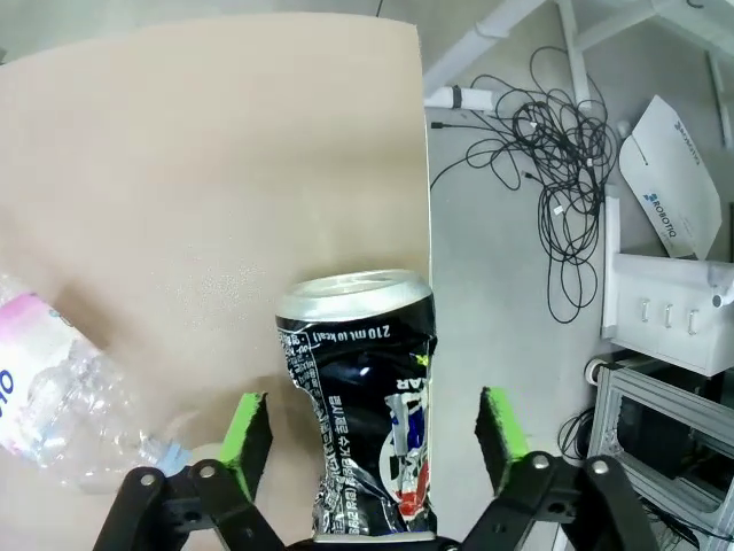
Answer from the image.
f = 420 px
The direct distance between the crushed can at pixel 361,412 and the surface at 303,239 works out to 7.2cm.
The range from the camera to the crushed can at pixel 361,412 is 12.0cm.
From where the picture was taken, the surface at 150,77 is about 14.0cm away.
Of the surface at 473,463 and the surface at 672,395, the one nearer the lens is the surface at 672,395.
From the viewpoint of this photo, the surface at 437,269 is 109.5cm away.
